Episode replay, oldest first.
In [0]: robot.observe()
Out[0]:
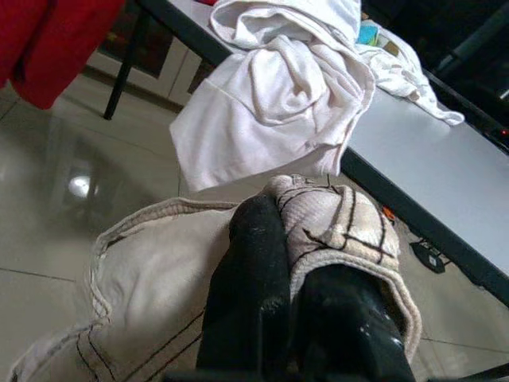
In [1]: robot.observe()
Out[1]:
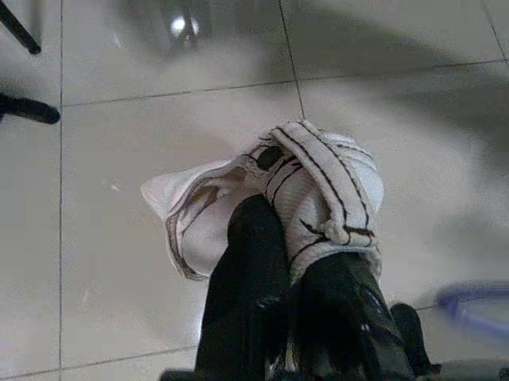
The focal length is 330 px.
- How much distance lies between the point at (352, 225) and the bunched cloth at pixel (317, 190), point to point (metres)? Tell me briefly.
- Just about 0.011 metres.
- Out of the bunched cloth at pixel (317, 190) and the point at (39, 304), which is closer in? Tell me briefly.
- The bunched cloth at pixel (317, 190) is nearer the lens.
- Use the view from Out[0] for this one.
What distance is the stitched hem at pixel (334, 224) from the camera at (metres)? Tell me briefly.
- It's roughly 0.066 metres from the lens.
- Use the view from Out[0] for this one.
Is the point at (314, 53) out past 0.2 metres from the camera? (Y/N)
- Y.
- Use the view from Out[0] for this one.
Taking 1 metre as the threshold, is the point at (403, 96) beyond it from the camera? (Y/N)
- N.
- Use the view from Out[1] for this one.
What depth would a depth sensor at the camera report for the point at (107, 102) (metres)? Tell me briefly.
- It's roughly 0.771 metres from the lens.
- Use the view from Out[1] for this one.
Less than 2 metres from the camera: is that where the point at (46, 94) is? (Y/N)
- Y.
